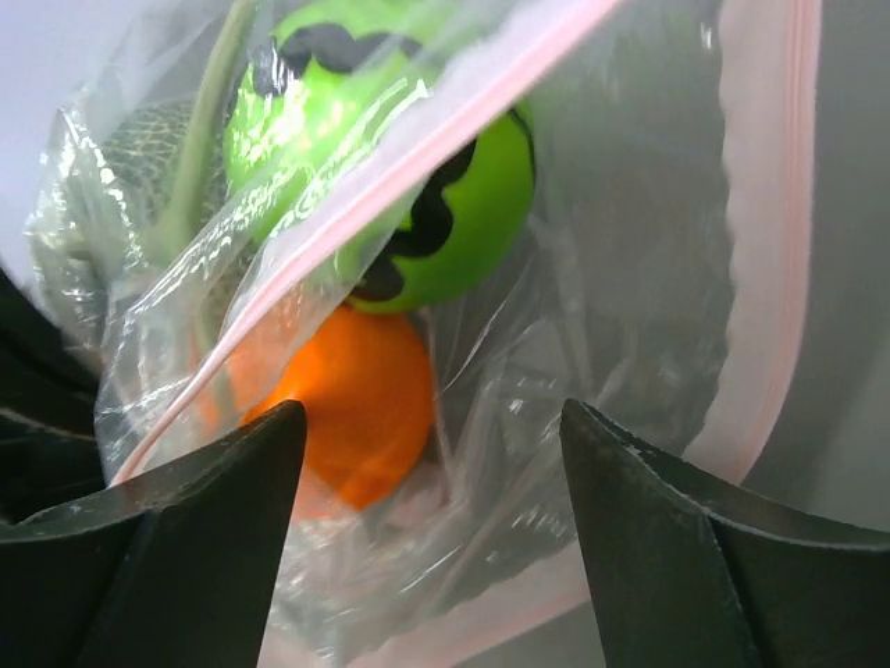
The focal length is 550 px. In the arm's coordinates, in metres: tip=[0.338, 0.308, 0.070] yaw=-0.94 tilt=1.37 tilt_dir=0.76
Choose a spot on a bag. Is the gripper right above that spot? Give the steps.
Bag: at (612, 334)
Going straight down, the gripper lands at: (517, 454)
Error right in the image ≈ 0.039 m
Error up in the image ≈ 0.036 m
Image right, in the arm's axes = (cos(yaw), sin(yaw)) = (cos(-0.94), sin(-0.94)) = (0.590, -0.808)
Image up, in the arm's axes = (-sin(yaw), cos(yaw)) = (0.808, 0.590)
Move = error right · image right + error up · image up = 0.039 · (0.590, -0.808) + 0.036 · (0.808, 0.590) = (0.052, -0.010) m
Target = tip + move = (0.338, 0.308) + (0.052, -0.010) = (0.390, 0.298) m
Distance to move = √(0.052² + (-0.010)²) = 0.053 m
Lined up (within 0.02 m)? 0.053 ≥ 0.02, so no
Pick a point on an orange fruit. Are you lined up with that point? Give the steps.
Orange fruit: at (349, 405)
Going straight down, the gripper lands at: (517, 454)
Error right in the image ≈ -0.024 m
Error up in the image ≈ 0.005 m
Image right, in the arm's axes = (cos(yaw), sin(yaw)) = (cos(-0.94), sin(-0.94)) = (0.590, -0.808)
Image up, in the arm's axes = (-sin(yaw), cos(yaw)) = (0.808, 0.590)
Move = error right · image right + error up · image up = -0.024 · (0.590, -0.808) + 0.005 · (0.808, 0.590) = (-0.010, 0.022) m
Target = tip + move = (0.338, 0.308) + (-0.010, 0.022) = (0.328, 0.330) m
Distance to move = √((-0.010)² + 0.022²) = 0.024 m
Lined up (within 0.02 m)? 0.024 ≥ 0.02, so no
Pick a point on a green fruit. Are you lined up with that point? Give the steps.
Green fruit: at (486, 206)
Going straight down, the gripper lands at: (517, 454)
Error right in the image ≈ 0.030 m, ignoring height (the point only appears left of the landing spot because of the viewpoint)
Error up in the image ≈ 0.044 m
Image right, in the arm's axes = (cos(yaw), sin(yaw)) = (cos(-0.94), sin(-0.94)) = (0.590, -0.808)
Image up, in the arm's axes = (-sin(yaw), cos(yaw)) = (0.808, 0.590)
Move = error right · image right + error up · image up = 0.030 · (0.590, -0.808) + 0.044 · (0.808, 0.590) = (0.053, 0.002) m
Target = tip + move = (0.338, 0.308) + (0.053, 0.002) = (0.391, 0.310) m
Distance to move = √(0.053² + 0.002²) = 0.053 m
Lined up (within 0.02 m)? 0.053 ≥ 0.02, so no
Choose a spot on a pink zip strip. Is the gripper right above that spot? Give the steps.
Pink zip strip: at (766, 238)
Going straight down, the gripper lands at: (517, 454)
Error right in the image ≈ 0.091 m
Error up in the image ≈ 0.055 m
Image right, in the arm's axes = (cos(yaw), sin(yaw)) = (cos(-0.94), sin(-0.94)) = (0.590, -0.808)
Image up, in the arm's axes = (-sin(yaw), cos(yaw)) = (0.808, 0.590)
Move = error right · image right + error up · image up = 0.091 · (0.590, -0.808) + 0.055 · (0.808, 0.590) = (0.098, -0.041) m
Target = tip + move = (0.338, 0.308) + (0.098, -0.041) = (0.436, 0.267) m
Distance to move = √(0.098² + (-0.041)²) = 0.106 m
Lined up (within 0.02 m)? 0.106 ≥ 0.02, so no
